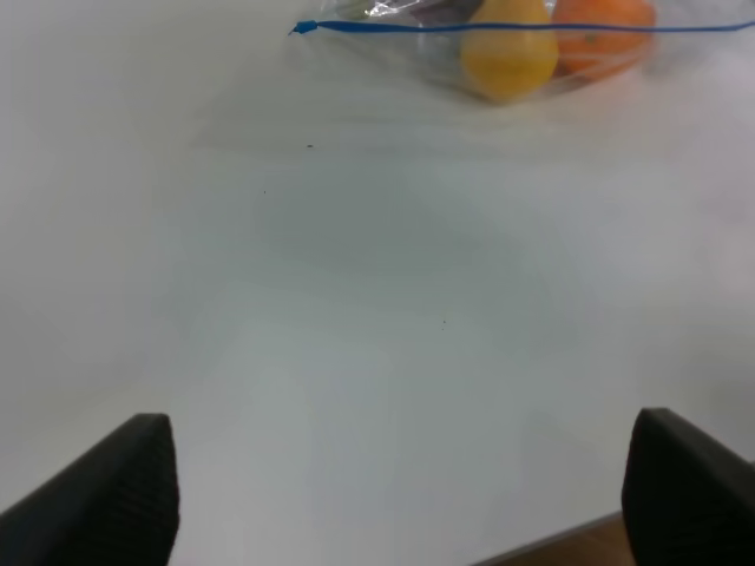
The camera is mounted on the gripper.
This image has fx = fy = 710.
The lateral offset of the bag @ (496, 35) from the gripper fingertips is 7.2 centimeters right.
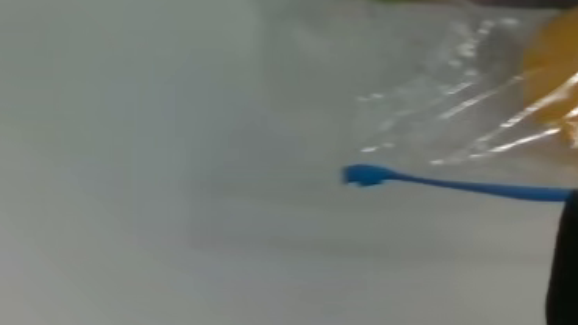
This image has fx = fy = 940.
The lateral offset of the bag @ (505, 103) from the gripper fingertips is 13.7 centimeters right.
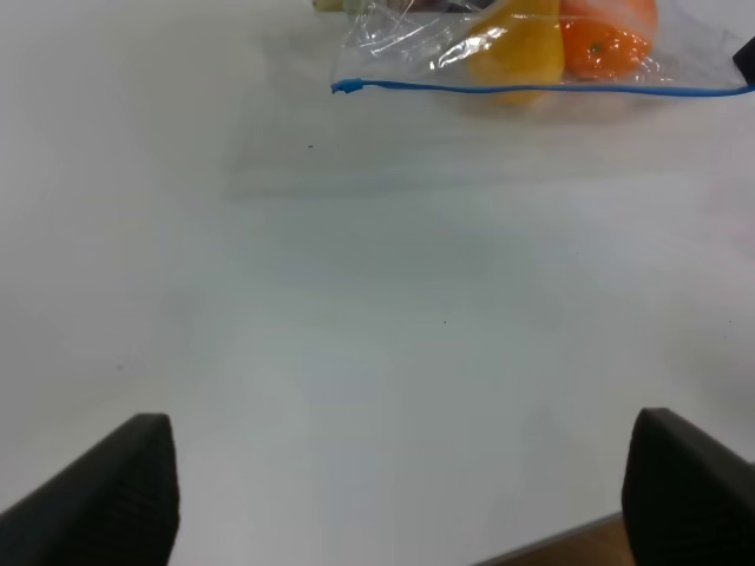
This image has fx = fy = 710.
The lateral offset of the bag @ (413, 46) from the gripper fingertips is 1.9 centimeters right.
